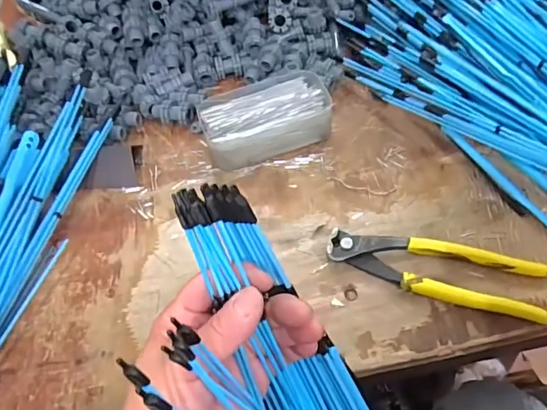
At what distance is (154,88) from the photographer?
0.484 metres

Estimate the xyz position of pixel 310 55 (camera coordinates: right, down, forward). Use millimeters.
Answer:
(40, -158, 501)

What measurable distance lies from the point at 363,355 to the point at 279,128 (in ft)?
0.688

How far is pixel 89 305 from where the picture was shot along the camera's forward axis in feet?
1.233

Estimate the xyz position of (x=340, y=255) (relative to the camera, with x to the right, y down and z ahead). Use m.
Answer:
(0.052, 0.039, 0.362)

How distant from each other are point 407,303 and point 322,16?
32.5cm

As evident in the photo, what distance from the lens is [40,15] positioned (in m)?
0.540

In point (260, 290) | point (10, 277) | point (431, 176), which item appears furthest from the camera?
point (431, 176)

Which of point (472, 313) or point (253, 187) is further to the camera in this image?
point (253, 187)

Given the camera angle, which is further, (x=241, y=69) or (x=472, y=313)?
(x=241, y=69)

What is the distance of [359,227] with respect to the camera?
389 mm

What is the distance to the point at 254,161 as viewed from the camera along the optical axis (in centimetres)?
43.8

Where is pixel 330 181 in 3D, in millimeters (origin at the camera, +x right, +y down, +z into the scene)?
(51, -21, 419)

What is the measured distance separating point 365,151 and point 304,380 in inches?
8.78

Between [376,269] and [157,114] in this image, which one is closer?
[376,269]

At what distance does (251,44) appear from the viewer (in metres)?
0.499

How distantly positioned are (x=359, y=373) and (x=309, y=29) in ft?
1.178

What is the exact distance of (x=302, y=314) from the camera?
24.7 cm

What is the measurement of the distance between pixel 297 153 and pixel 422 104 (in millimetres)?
124

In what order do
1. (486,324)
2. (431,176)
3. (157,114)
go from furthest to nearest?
1. (157,114)
2. (431,176)
3. (486,324)

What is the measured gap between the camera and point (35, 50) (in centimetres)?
51.3

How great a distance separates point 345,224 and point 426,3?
0.850ft

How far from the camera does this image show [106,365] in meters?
0.346
